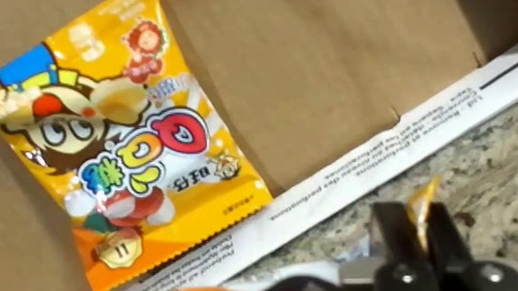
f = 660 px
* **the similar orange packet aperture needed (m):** 0.081
